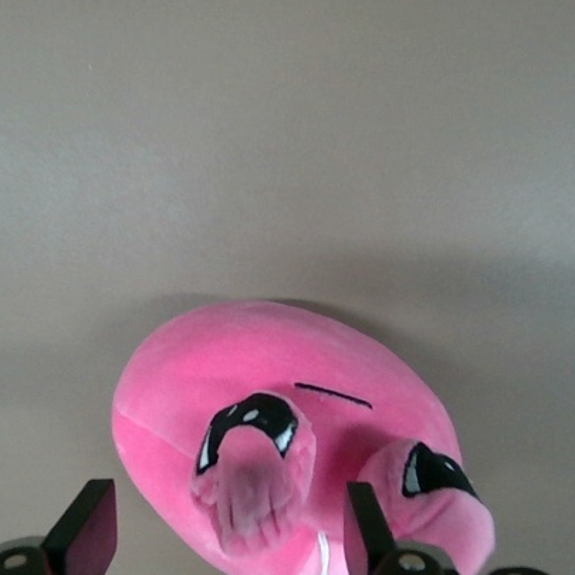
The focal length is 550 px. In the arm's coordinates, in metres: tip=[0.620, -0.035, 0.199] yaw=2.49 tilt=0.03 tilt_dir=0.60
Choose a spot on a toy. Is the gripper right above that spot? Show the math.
Toy: pixel (273, 382)
Spot straight below the gripper: (235, 474)
Gap right in the image: about 0.014 m
Gap up in the image: about 0.025 m
Image right, in the arm's axes = (cos(yaw), sin(yaw)) = (cos(2.49), sin(2.49)) = (-0.795, 0.606)
Image up, in the arm's axes = (-sin(yaw), cos(yaw)) = (-0.606, -0.795)
Move = gap right * image right + gap up * image up = 0.014 * (-0.795, 0.606) + 0.025 * (-0.606, -0.795) = (-0.026, -0.011) m
Goal = tip + move = (0.620, -0.035) + (-0.026, -0.011) = (0.594, -0.046) m
Distance to move = sqrt((-0.026)^2 + (-0.011)^2) = 0.028 m
Lined up (within 0.02 m)? 0.028 >= 0.02, so no
